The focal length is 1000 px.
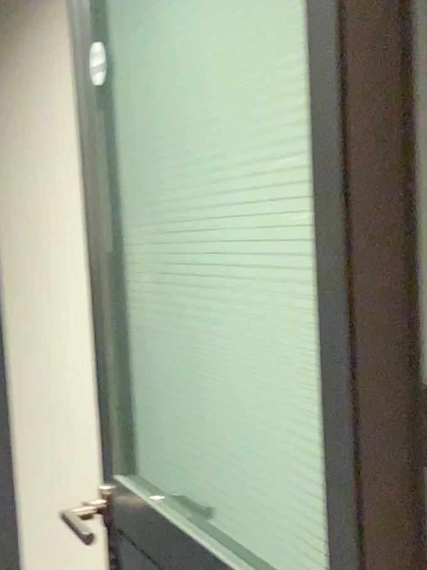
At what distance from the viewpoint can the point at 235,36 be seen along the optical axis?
3.26ft

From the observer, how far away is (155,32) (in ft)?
4.00

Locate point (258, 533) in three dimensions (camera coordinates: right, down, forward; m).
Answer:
(0.05, 0.26, 1.03)

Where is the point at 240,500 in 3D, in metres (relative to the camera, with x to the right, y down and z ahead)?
(0.03, 0.23, 1.07)

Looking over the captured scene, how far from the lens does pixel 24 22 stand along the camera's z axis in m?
2.57

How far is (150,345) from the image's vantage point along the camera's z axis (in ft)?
4.30

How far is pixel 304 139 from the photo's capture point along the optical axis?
2.83ft

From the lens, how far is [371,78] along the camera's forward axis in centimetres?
82

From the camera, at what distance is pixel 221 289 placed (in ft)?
3.50

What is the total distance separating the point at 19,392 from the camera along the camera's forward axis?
2.94 metres

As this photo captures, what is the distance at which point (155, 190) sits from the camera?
4.09 ft

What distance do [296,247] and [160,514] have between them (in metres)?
0.54

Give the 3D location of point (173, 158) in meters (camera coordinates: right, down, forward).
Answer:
(-0.05, -0.15, 1.18)
